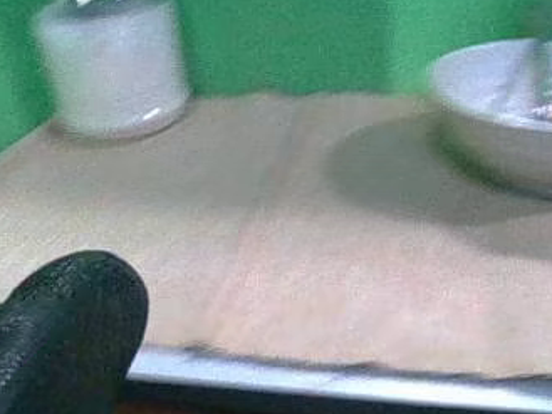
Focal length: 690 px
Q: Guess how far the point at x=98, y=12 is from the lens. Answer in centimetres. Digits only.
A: 49
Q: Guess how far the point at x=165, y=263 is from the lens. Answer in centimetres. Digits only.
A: 39
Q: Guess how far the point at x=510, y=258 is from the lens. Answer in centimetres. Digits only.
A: 36
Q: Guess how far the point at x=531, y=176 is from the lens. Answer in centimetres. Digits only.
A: 38
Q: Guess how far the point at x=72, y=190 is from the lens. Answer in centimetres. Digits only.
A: 47
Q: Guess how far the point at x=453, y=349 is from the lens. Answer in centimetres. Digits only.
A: 30
